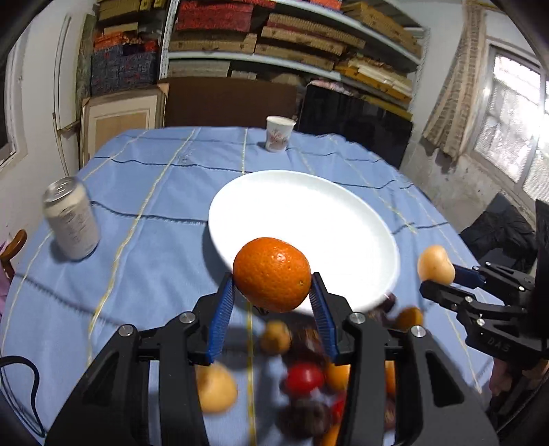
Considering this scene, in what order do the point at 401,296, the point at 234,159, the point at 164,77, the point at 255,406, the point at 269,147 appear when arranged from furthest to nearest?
the point at 164,77, the point at 269,147, the point at 234,159, the point at 401,296, the point at 255,406

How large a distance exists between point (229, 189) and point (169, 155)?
0.241m

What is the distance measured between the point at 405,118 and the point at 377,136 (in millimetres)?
330

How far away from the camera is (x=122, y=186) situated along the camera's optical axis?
0.300m

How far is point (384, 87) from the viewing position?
1157 millimetres

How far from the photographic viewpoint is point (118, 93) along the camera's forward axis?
2.868 feet

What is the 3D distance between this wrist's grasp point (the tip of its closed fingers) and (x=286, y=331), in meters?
0.066

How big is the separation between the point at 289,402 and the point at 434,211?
554 mm

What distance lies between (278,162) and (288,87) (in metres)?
1.004

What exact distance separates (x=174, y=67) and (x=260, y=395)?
152.3cm

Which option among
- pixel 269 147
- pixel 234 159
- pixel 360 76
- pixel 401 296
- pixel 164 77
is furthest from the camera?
pixel 360 76

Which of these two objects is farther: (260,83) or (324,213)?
(260,83)

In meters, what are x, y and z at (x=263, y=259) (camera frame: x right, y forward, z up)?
(-0.004, 0.102, -0.016)

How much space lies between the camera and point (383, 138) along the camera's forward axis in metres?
1.380

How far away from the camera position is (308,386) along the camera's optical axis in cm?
12.8

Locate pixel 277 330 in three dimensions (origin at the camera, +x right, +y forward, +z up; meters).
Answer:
(0.005, 0.164, -0.089)

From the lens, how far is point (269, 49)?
3.167 ft

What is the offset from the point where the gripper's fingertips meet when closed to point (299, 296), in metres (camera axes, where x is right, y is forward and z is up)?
(0.014, -0.030, 0.000)

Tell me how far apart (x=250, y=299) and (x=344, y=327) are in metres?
0.049

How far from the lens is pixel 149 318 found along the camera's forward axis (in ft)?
0.537

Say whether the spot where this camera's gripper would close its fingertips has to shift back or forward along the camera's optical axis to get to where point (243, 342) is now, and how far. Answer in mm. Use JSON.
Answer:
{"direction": "forward", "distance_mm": 41}

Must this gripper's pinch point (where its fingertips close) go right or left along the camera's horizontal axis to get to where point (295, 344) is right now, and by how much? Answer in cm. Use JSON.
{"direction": "right", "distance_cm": 2.0}

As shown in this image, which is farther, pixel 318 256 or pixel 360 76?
pixel 360 76

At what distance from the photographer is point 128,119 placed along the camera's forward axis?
959 millimetres

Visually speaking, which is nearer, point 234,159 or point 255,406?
point 255,406

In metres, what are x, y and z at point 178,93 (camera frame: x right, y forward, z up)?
(-0.569, 1.023, 0.818)

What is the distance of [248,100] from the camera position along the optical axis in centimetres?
115.1
